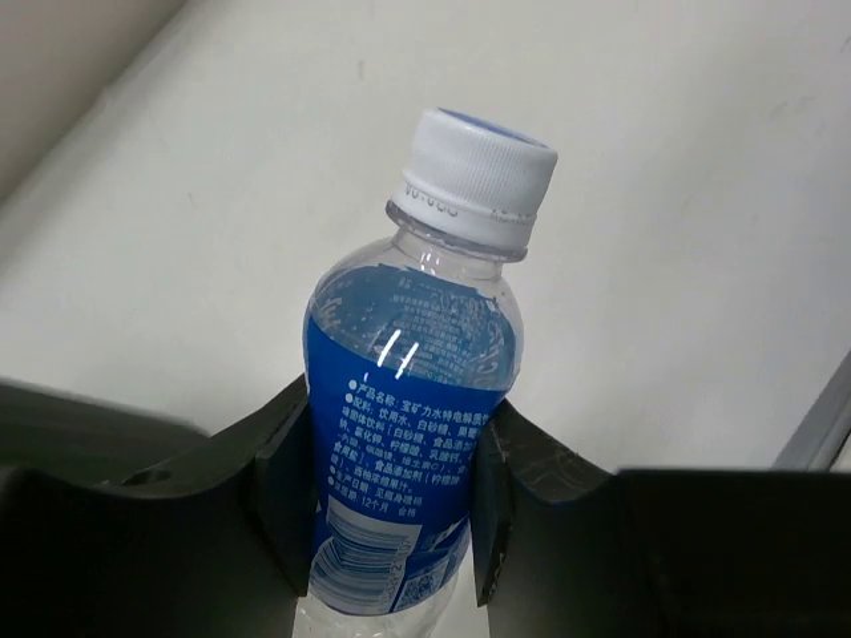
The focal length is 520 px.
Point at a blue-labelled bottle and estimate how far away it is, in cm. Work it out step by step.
Position in the image: (415, 328)
Endpoints: (305, 361), (503, 396)
Apparent size = √((503 - 305)² + (396 - 361)²) = 201 px
Real size ≈ 4.1 cm
Distance = focal length × real size / apparent size = 520 × 4.1 / 201 = 10.6 cm
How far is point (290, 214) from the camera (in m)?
0.467
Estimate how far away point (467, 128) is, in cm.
9.6
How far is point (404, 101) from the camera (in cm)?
47.7
